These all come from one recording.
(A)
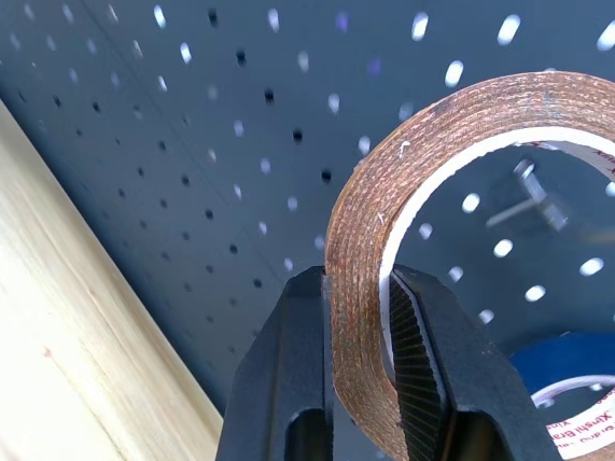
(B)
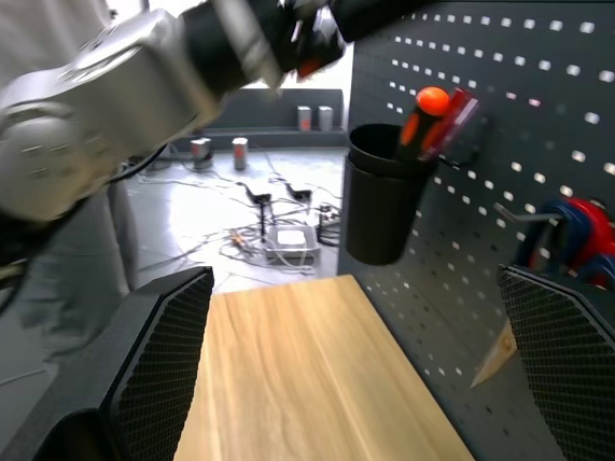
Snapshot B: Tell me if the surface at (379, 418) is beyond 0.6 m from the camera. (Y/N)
N
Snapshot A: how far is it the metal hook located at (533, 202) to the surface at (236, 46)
about 0.12 m
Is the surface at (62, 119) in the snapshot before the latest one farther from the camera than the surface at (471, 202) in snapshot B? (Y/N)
N
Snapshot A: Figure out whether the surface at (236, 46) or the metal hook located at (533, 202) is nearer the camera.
the metal hook located at (533, 202)
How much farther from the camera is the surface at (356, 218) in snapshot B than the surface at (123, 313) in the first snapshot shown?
0.10 m
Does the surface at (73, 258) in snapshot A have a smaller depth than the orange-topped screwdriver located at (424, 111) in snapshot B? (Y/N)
Y
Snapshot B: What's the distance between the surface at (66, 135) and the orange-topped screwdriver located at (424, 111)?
about 0.24 m
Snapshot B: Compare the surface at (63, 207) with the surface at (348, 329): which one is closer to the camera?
the surface at (63, 207)
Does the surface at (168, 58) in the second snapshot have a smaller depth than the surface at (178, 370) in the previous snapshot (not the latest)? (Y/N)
Y
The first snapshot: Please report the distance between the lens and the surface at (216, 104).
about 0.18 m
